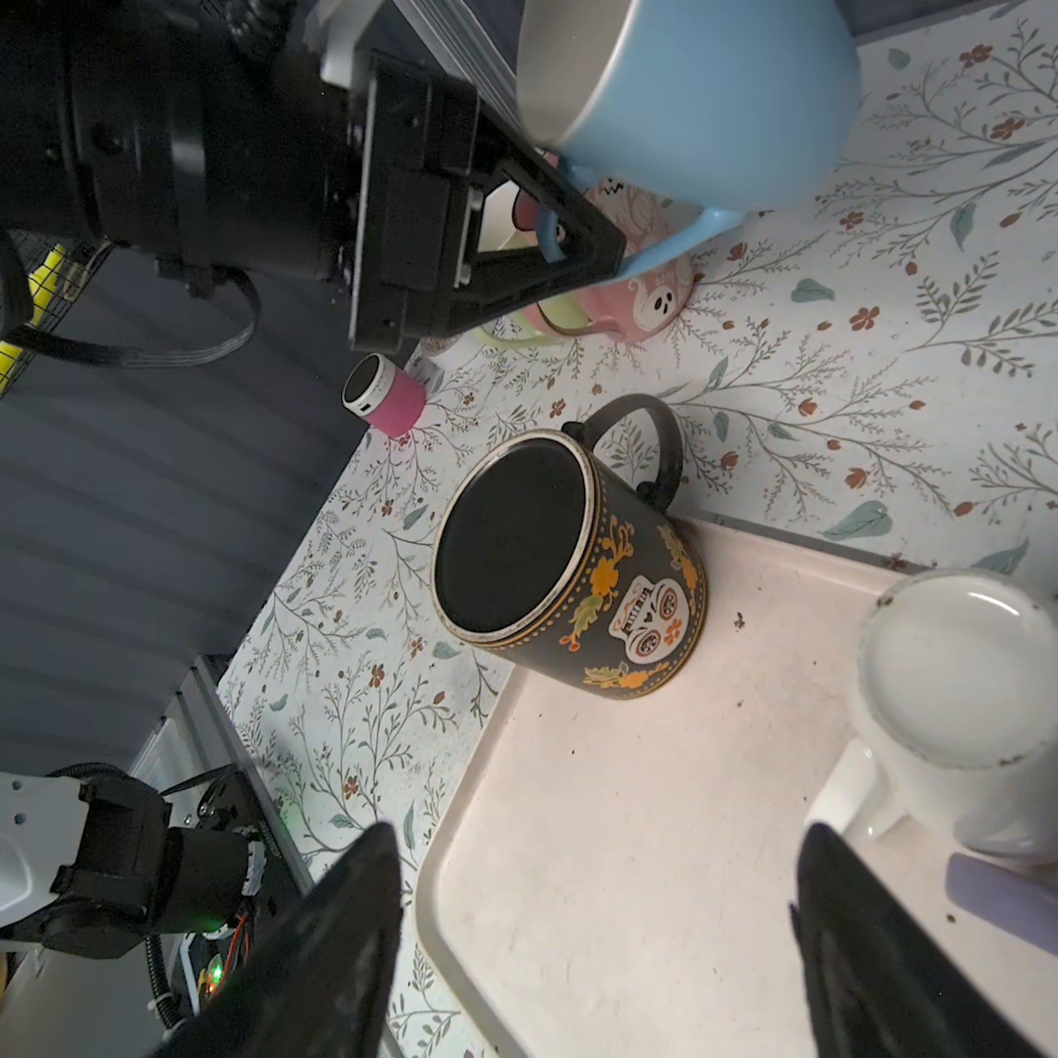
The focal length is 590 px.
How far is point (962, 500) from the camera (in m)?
0.28
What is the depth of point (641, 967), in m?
0.27
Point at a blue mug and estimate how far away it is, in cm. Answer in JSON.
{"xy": [685, 97], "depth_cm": 17.4}
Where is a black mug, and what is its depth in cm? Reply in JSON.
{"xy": [568, 582], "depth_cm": 24.3}
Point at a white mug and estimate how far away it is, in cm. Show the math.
Position in the image: (991, 743)
Endpoints: (953, 839), (1027, 589)
Size in the image = sqrt((1027 - 953)**2 + (839 - 589)**2) = 261 px
Real size ~ 6.8 cm
Distance from the camera = focal length * real size / size in the image = 590 * 6.8 / 261 = 15.4 cm
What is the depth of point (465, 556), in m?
0.29
